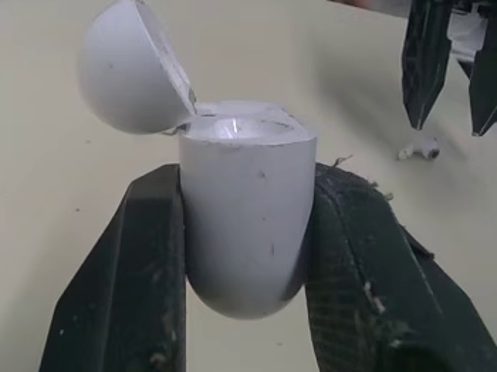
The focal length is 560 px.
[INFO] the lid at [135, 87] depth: 8 centimeters
